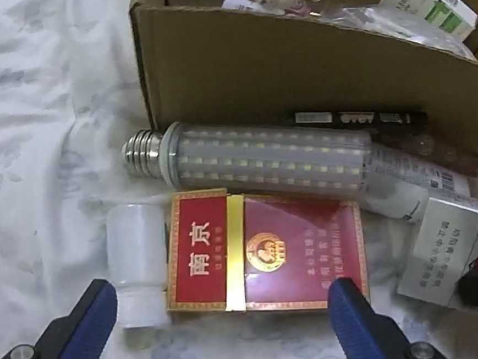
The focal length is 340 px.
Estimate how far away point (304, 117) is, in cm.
15.7
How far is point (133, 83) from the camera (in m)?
0.186
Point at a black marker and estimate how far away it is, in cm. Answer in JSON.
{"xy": [357, 120], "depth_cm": 15.6}
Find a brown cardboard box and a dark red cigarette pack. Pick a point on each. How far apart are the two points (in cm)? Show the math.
Brown cardboard box: at (331, 90), depth ≈ 14.3 cm
Dark red cigarette pack: at (265, 250), depth ≈ 14.8 cm
Difference across the image ≈ 7.8 cm
Depth difference = 14.8 - 14.3 = 0.5 cm
Straight-line distance = √(difference across the image² + depth difference²) = √(7.8² + 0.5²) = 7.8 cm
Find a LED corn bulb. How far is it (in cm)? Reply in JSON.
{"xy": [265, 156], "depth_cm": 14.7}
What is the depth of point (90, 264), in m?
0.146
